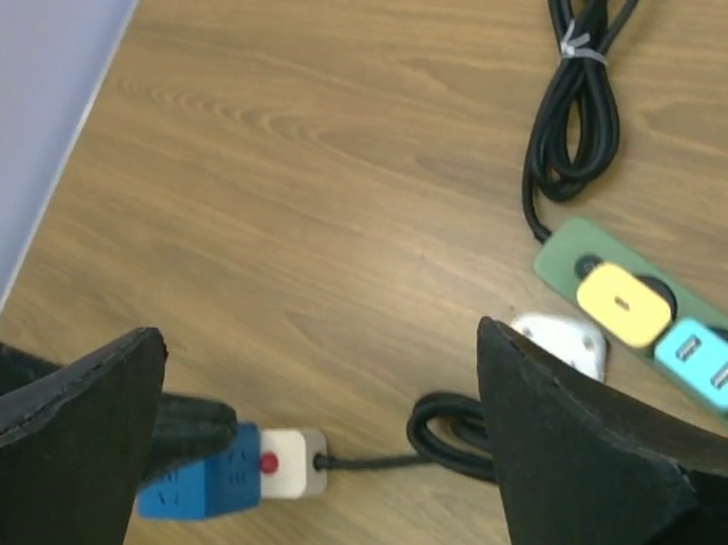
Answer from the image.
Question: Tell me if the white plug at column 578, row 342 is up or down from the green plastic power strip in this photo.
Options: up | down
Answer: down

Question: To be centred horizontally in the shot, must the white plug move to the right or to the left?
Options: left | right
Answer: left

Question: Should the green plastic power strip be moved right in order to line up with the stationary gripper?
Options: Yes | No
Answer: No

